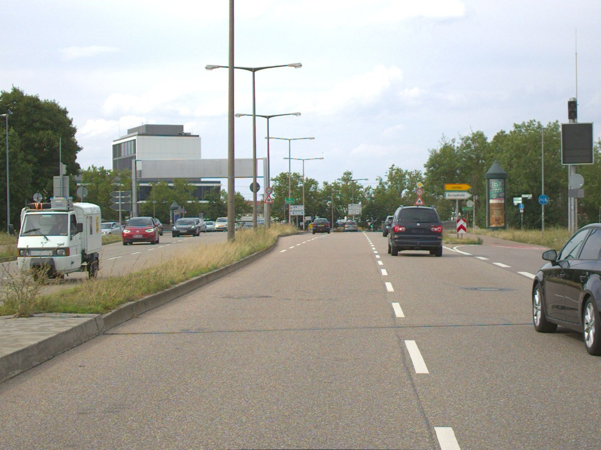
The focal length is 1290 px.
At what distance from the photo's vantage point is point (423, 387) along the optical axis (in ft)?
36.1

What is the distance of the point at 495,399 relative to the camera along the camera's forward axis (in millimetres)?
10475

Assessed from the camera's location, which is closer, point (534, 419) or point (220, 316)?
point (534, 419)

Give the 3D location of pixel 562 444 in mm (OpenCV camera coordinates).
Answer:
(1708, 1425, 8371)

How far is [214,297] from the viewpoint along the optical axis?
70.6 ft

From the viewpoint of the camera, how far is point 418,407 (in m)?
9.97

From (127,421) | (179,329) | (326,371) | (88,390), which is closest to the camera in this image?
(127,421)

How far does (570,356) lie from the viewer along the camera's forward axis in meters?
13.5

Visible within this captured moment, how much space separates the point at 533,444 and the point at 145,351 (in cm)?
592

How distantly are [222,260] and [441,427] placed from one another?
18.8 meters

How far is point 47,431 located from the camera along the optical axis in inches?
341

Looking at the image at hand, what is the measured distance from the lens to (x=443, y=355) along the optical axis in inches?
531

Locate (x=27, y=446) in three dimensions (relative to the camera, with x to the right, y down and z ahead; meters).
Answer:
(-1.74, 1.40, 8.22)

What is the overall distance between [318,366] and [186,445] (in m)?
4.22

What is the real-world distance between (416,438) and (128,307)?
8499mm

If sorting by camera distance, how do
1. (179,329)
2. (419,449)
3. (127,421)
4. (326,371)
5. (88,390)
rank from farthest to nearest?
(179,329) > (326,371) > (88,390) > (127,421) > (419,449)

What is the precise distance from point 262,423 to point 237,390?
1.58 meters

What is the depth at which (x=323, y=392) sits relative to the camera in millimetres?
10707

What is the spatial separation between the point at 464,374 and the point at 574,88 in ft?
138

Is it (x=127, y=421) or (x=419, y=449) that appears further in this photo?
(x=127, y=421)

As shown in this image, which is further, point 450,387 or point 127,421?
point 450,387

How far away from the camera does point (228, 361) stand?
12723 mm

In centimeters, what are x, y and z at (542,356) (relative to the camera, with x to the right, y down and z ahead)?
(255, 138, 1356)
